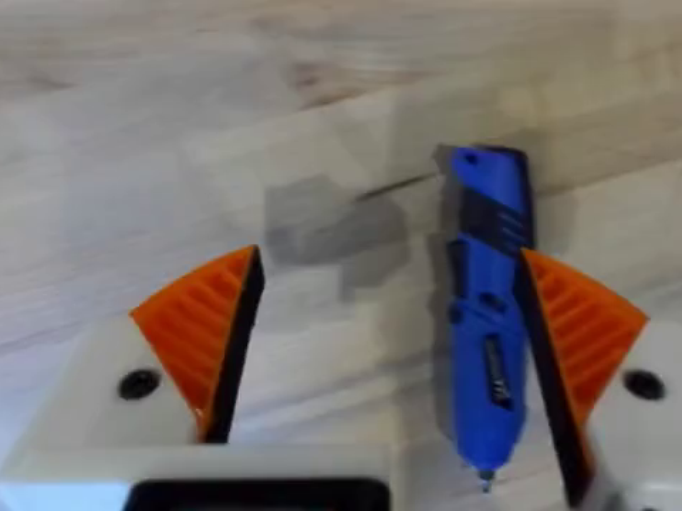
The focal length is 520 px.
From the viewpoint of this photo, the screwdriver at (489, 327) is 301 mm away.
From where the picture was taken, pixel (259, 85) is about 307 mm away.
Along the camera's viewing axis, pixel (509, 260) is 293 mm out.
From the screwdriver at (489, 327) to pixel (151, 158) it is 222 mm.
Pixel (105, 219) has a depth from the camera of 322 mm.
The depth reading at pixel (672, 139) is 320 mm.
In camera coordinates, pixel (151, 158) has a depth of 315 mm.
